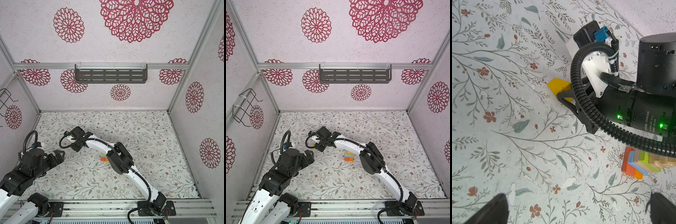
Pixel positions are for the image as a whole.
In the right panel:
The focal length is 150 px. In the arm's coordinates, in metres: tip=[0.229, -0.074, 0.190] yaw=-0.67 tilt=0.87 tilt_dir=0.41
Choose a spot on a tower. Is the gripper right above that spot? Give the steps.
Tower: at (646, 163)
Spot straight below the gripper: (523, 177)
Gap right in the picture: about 0.248 m
Gap up in the picture: about 0.018 m
Picture right, in the arm's axes = (cos(yaw), sin(yaw)) = (cos(-0.67), sin(-0.67)) = (0.784, -0.621)
Picture up, in the arm's axes = (-sin(yaw), cos(yaw)) = (0.621, 0.784)
Move = gap right * picture right + gap up * picture up = 0.248 * (0.784, -0.621) + 0.018 * (0.621, 0.784) = (0.206, -0.140) m
New position = tip + move = (0.229, -0.074) + (0.206, -0.140) = (0.435, -0.214) m
Length of the move = sqrt(0.206^2 + (-0.140)^2) = 0.249 m
Lined up (within 0.02 m)? 0.249 >= 0.02, so no
